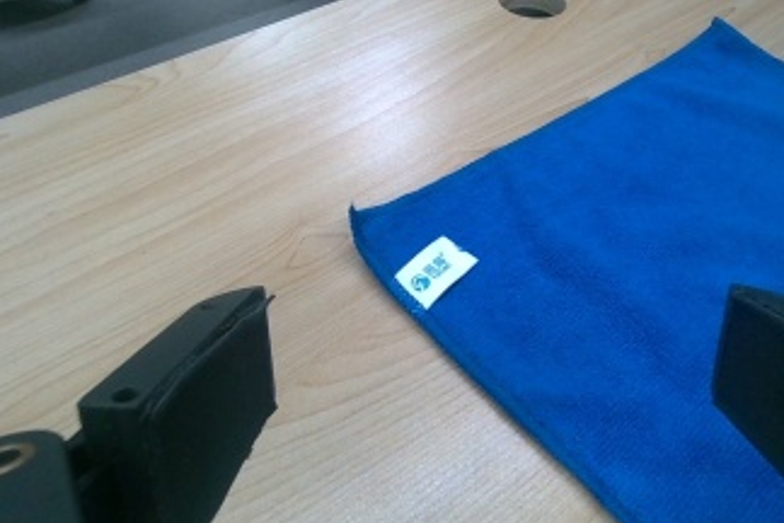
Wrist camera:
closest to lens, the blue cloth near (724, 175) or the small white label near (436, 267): small white label
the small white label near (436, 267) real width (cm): 2.0
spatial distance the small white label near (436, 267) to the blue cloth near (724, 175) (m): 0.163
